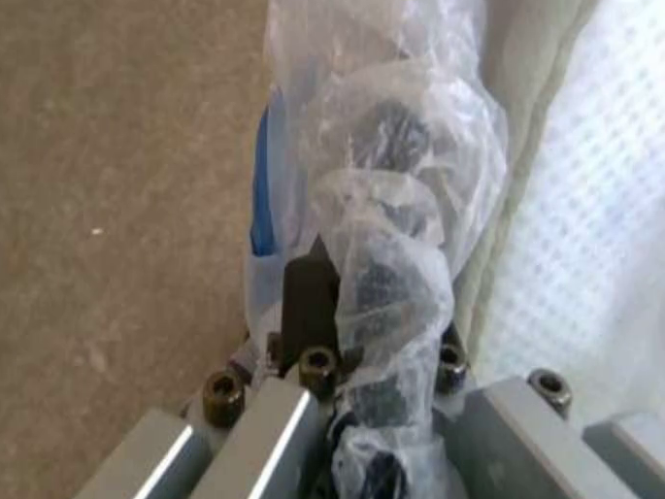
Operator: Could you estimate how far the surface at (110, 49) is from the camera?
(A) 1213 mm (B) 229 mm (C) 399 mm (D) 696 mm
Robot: C
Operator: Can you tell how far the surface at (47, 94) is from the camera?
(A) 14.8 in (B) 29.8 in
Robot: A
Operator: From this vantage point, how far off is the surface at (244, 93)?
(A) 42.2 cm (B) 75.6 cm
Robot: A
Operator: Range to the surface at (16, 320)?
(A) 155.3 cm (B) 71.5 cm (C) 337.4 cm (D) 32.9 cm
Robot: D
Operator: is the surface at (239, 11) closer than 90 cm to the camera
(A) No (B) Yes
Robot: B
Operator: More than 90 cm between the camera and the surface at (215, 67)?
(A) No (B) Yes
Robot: A
